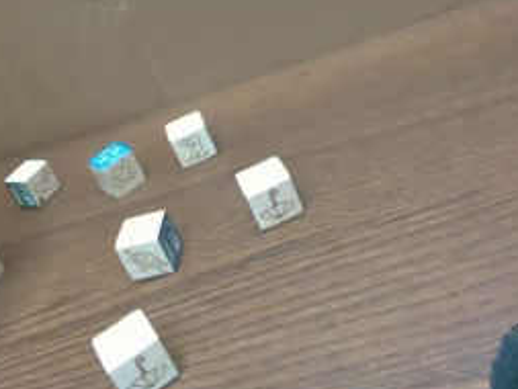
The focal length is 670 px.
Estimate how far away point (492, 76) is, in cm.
46.3
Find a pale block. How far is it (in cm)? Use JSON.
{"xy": [136, 363], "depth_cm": 33.2}
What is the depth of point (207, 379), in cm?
33.7
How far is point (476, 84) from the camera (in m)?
0.464
